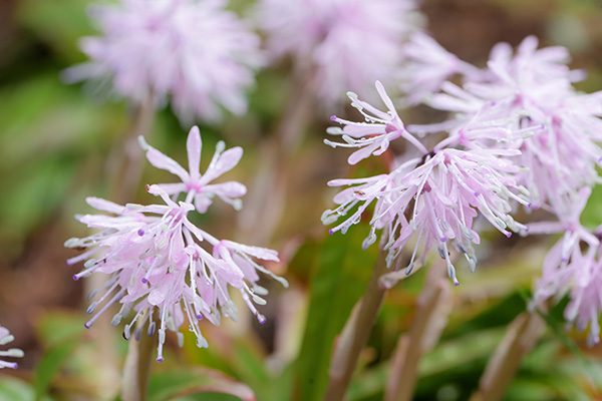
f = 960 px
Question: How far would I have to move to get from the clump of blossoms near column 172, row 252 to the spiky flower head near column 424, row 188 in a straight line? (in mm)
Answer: 45

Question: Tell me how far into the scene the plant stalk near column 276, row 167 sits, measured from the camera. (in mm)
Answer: 289

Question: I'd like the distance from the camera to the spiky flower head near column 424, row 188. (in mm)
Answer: 168

